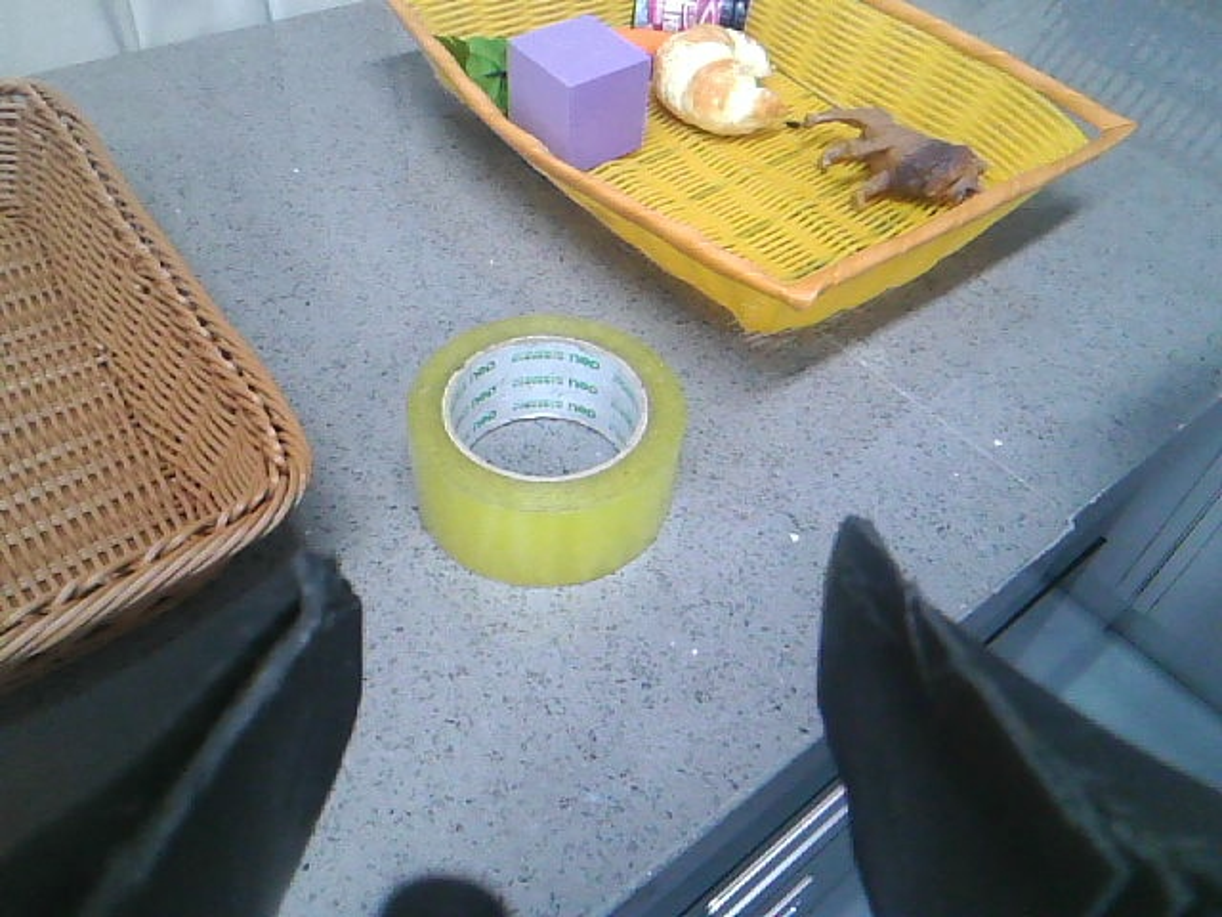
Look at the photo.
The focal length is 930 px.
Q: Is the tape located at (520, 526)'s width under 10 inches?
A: Yes.
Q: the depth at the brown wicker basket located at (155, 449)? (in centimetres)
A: 38.4 centimetres.
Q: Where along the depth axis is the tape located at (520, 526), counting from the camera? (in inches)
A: It's roughly 13.4 inches from the lens.
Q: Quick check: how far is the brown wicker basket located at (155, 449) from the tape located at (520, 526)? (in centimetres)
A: Around 16.1 centimetres.
